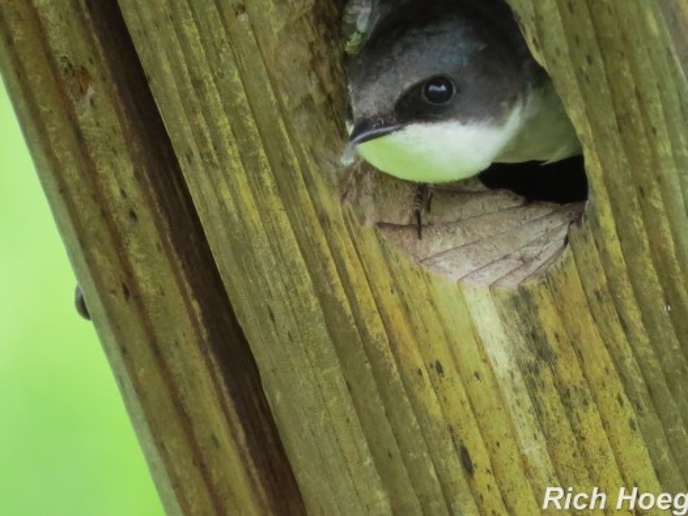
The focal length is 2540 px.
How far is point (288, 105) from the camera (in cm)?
26.1
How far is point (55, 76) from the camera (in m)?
0.273
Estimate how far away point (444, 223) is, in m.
0.268
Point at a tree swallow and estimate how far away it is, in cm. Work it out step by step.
Location: (444, 80)
Edges: (348, 0), (553, 161)
Size in pixels = √((553 − 348)² + (161 − 0)²) = 261 px
Real size ≈ 3.0 cm
Distance = focal length × real size ÷ size in pixels = 2540 × 3.0 ÷ 261 = 29.2 cm
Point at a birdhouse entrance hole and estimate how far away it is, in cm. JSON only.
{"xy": [441, 214], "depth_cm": 27.0}
